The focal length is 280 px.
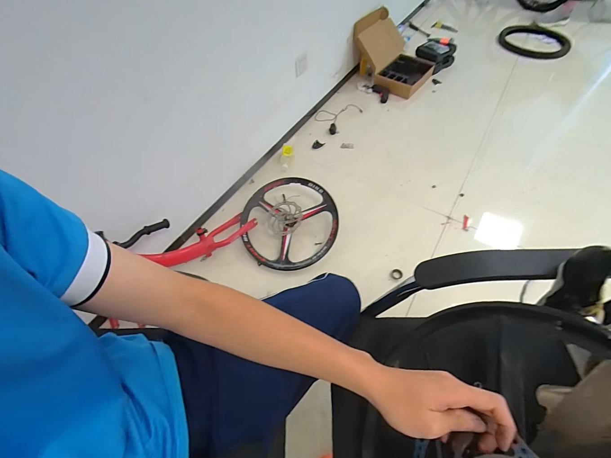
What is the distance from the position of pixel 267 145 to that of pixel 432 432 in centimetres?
130.6

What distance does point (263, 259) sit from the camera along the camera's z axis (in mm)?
1161

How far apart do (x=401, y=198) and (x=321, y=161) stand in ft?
1.46

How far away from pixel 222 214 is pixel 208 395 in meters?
1.06

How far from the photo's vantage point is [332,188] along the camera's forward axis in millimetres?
1384

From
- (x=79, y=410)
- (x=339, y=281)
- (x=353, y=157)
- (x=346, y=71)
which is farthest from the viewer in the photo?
(x=346, y=71)

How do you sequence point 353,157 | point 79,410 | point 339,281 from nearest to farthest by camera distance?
1. point 79,410
2. point 339,281
3. point 353,157

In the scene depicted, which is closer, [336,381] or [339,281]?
[336,381]

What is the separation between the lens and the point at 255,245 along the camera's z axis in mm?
1252

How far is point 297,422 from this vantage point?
86.1 cm

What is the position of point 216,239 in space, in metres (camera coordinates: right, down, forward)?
(-0.372, 0.043, 1.191)

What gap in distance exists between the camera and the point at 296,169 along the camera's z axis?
1450 mm

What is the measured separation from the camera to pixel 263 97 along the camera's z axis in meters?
1.04

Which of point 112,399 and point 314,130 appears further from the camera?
point 314,130

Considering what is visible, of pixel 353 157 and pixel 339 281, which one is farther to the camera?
pixel 353 157

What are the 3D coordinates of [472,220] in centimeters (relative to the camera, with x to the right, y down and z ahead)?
(74.7, -4.0, 126.9)

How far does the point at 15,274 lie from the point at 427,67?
2.27 metres

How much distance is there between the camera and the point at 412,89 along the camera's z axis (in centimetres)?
182.9

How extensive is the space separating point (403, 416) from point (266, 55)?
872 millimetres

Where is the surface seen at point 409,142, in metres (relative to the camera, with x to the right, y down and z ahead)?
(0.585, -0.487, 1.593)

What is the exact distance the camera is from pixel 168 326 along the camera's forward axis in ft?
1.06

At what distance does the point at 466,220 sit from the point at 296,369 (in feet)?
3.94

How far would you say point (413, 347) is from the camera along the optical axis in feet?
1.51
